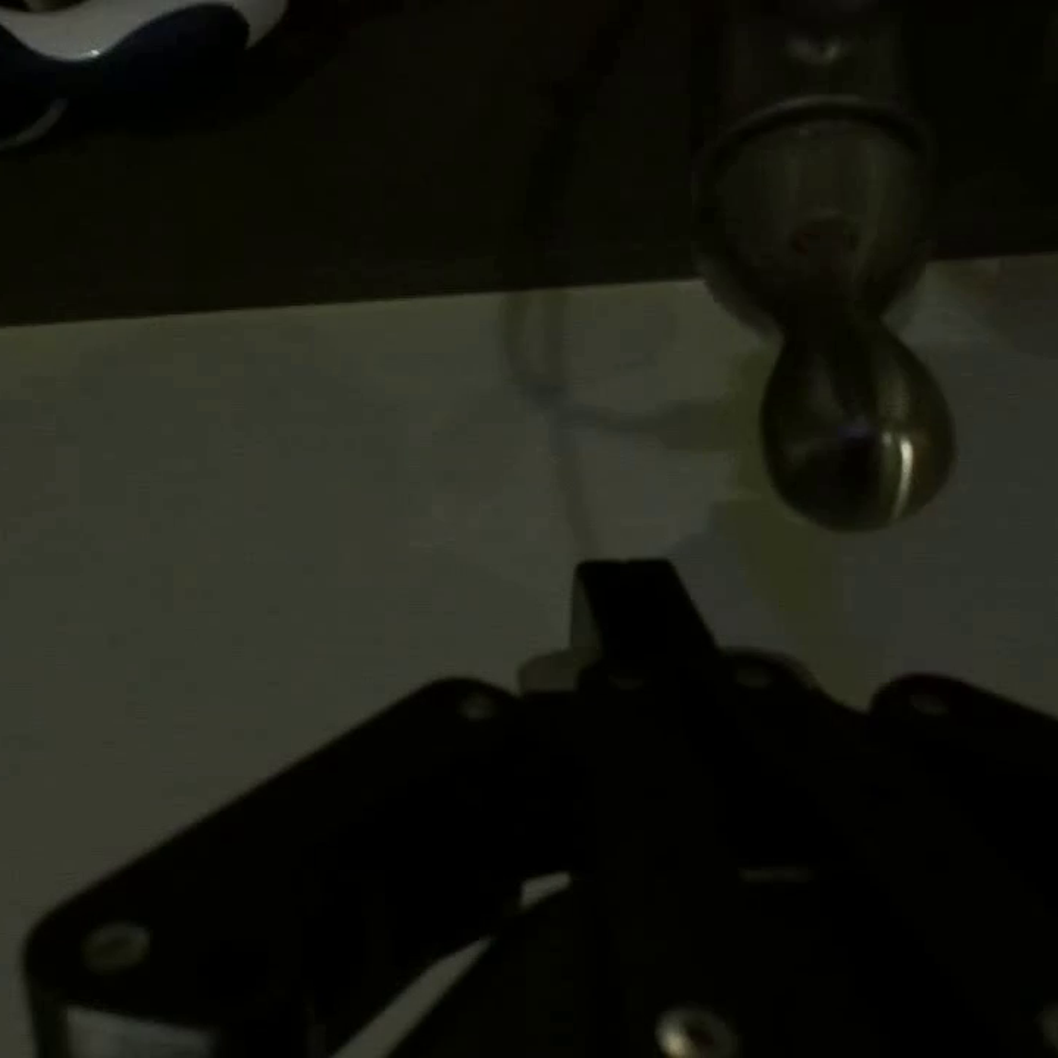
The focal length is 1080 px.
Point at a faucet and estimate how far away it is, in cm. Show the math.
Position in the image: (814, 137)
Opposite edges: (702, 271), (927, 253)
Size in pixels = sqrt((927 - 702)^2 + (271 - 253)^2) = 226 px
Physical size ≈ 4.4 cm
Distance = focal length * physical size / size in pixels = 1080 * 4.4 / 226 = 21.0 cm
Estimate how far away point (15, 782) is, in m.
0.370
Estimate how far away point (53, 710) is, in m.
0.372
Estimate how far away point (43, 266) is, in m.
0.405
